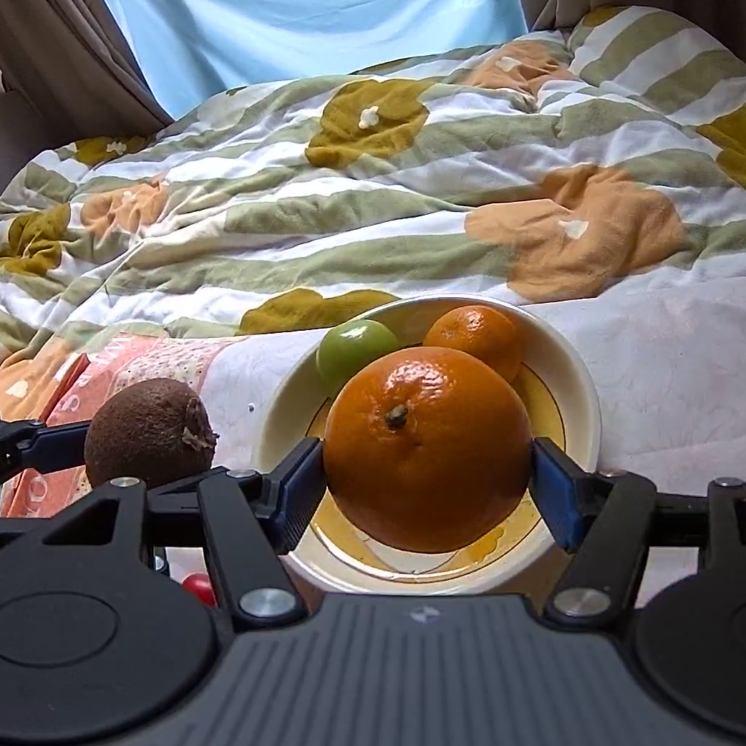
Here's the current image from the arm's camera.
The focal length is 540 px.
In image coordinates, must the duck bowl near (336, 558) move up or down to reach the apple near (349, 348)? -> up
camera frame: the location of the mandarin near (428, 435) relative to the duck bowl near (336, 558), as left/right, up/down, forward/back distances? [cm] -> right by 4.8 centimetres, then up by 10.3 centimetres, then back by 15.1 centimetres
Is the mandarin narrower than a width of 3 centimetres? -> no
